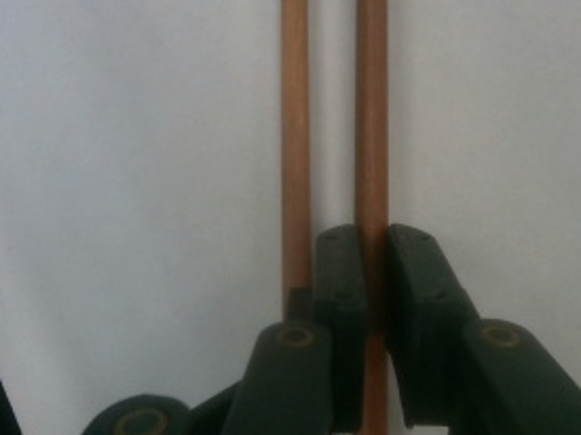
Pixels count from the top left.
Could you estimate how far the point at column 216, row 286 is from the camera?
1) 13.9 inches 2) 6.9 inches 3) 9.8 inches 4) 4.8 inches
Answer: 4) 4.8 inches
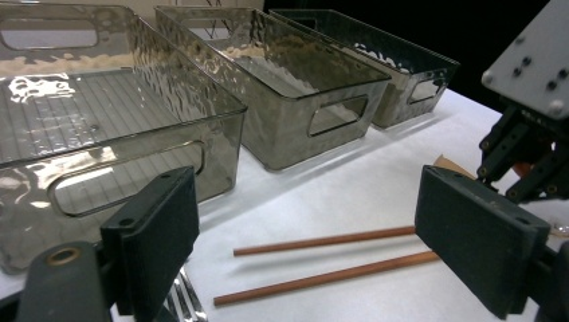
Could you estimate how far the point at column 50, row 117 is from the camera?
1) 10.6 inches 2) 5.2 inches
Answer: 1) 10.6 inches
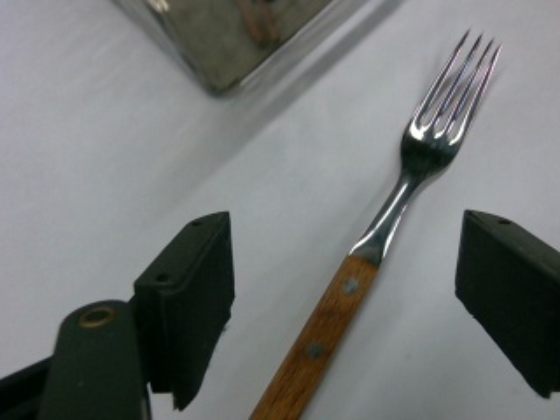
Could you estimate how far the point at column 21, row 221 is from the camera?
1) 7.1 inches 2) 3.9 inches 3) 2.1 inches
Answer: 1) 7.1 inches
